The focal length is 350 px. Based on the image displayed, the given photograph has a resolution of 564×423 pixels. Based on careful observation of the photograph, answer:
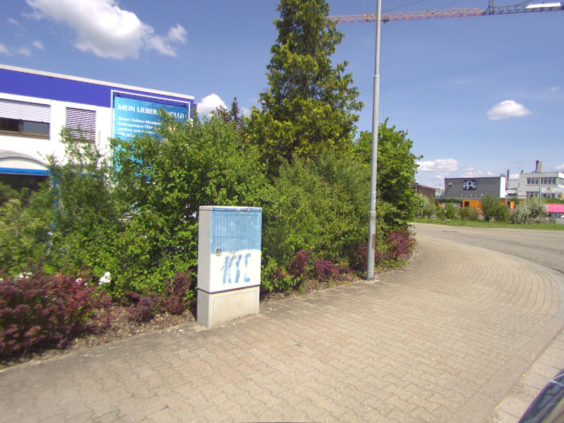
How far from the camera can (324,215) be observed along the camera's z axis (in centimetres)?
670

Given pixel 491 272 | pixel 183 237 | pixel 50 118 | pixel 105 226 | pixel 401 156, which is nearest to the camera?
pixel 183 237

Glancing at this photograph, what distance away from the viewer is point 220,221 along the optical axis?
4.12 metres

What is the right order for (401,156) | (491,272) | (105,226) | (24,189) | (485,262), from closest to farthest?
(105,226)
(24,189)
(491,272)
(485,262)
(401,156)

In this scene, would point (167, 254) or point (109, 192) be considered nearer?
point (167, 254)

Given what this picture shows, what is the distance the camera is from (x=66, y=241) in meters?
5.54

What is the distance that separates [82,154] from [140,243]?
2.06 meters

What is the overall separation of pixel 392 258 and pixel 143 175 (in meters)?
5.60

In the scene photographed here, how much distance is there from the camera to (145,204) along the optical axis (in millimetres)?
5052

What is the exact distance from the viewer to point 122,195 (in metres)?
5.46

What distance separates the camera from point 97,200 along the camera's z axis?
19.9 ft

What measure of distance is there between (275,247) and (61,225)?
143 inches

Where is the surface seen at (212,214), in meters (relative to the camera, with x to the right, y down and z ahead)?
(-0.80, 0.04, 4.05)

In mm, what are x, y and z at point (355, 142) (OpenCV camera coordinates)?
(2296, -2079, 10918)

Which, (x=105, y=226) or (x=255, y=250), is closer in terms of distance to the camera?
(x=255, y=250)

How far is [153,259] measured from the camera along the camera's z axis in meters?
5.18

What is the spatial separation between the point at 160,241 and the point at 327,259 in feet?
11.2

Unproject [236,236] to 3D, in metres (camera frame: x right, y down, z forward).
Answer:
(-0.56, 0.29, 4.27)

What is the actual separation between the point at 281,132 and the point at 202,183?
4268mm

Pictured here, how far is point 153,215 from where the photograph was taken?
485 centimetres

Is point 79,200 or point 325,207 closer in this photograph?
point 79,200

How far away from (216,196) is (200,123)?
3.53ft

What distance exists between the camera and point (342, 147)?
9055 mm
